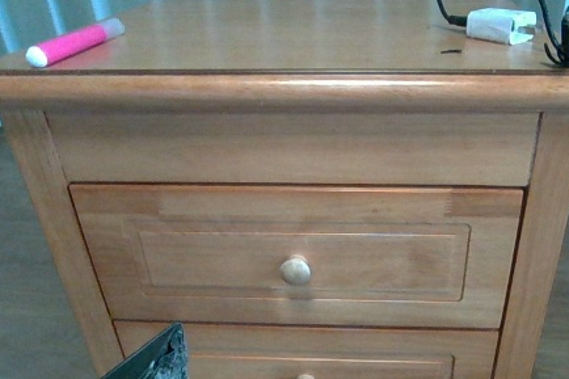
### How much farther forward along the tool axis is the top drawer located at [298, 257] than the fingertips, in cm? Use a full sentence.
Counting only the direction the gripper points, the top drawer located at [298, 257] is ahead of the jaw tips by 30 cm.

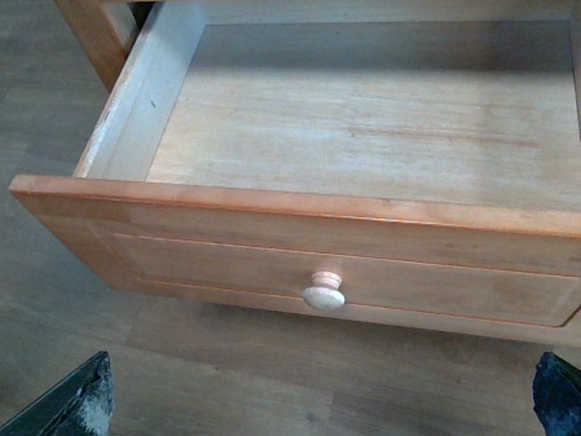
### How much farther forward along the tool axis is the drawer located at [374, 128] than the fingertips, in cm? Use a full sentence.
Counting only the direction the gripper points, the drawer located at [374, 128] is ahead of the jaw tips by 32 cm.

